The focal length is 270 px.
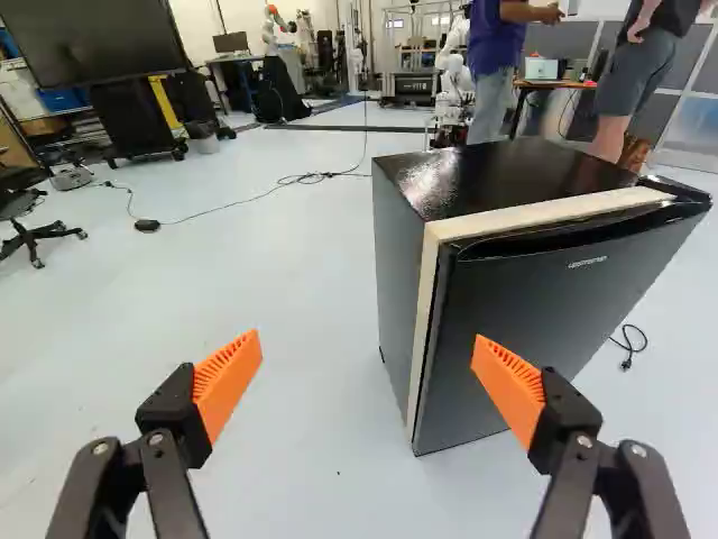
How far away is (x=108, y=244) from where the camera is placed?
6.544ft

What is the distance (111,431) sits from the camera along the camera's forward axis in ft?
3.146

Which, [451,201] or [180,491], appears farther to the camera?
[451,201]

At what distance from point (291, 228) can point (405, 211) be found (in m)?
1.706

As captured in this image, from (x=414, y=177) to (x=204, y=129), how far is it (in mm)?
4188

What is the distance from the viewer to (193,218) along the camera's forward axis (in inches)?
88.08

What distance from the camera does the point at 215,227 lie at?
6.889 ft

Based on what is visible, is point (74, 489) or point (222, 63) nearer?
point (74, 489)

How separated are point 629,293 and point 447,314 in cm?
40.2

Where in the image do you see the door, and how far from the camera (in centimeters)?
(539, 338), 53.8 centimeters

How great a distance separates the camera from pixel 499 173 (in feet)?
1.737

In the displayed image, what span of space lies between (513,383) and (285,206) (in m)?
2.447

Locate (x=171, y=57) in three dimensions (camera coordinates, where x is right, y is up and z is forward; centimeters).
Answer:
(-209.2, 236.4, 275.9)

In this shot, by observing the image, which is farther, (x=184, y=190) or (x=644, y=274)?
(x=184, y=190)

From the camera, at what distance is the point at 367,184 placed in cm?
261.0

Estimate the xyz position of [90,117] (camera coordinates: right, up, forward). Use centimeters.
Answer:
(-396.1, 233.1, 367.5)

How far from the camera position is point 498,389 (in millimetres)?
149

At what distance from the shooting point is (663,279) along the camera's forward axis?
4.711 feet
